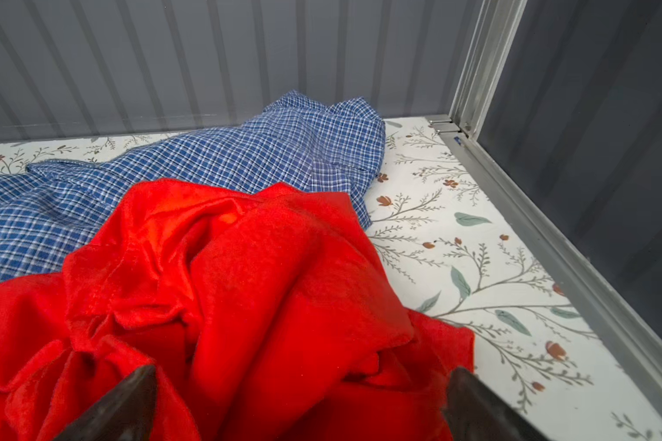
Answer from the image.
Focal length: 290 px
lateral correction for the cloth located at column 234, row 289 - left
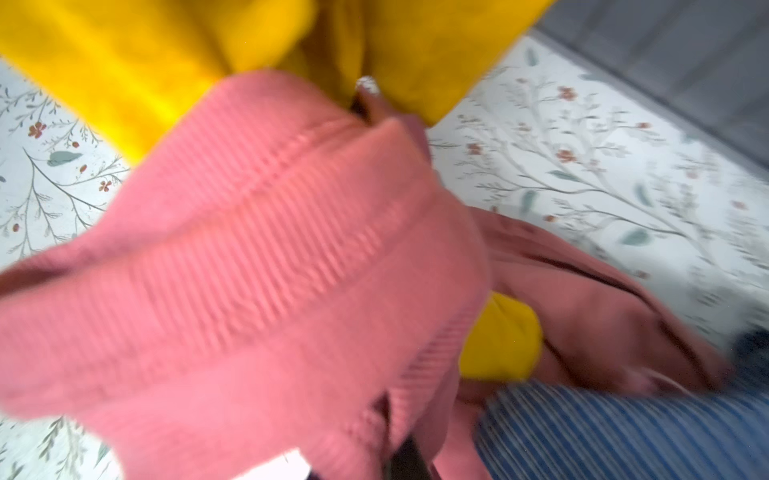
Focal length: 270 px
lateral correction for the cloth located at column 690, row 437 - right
